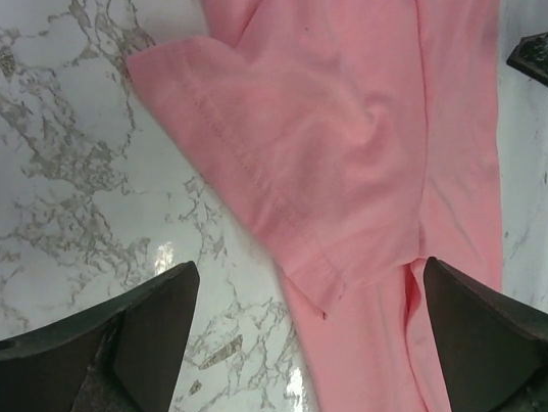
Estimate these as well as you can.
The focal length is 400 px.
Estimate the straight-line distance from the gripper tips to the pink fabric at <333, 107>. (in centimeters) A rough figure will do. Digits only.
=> 10
